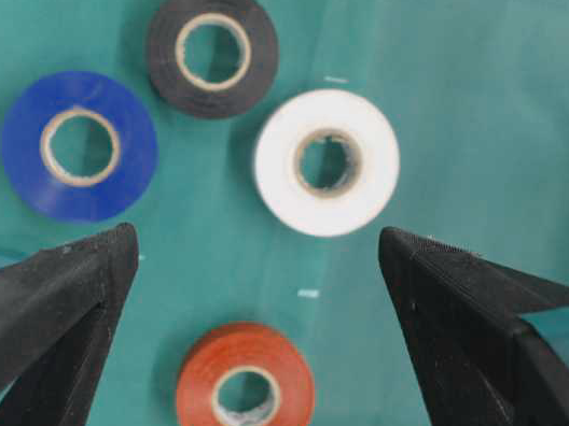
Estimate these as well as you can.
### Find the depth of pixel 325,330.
Roughly 15.9 inches

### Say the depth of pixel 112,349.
Roughly 14.9 inches

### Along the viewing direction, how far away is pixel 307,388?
Roughly 15.1 inches

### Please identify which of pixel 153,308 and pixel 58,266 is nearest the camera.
Pixel 58,266

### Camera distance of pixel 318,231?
Roughly 14.6 inches

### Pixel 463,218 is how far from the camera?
Roughly 16.4 inches

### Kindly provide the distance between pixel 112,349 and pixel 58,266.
Roughly 11.1 inches

